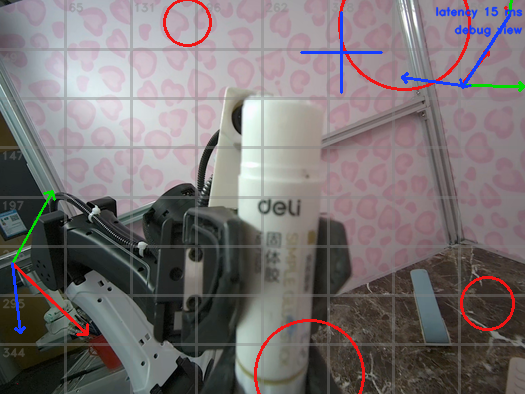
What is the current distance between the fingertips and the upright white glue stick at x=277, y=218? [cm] Roughly 6.0 centimetres
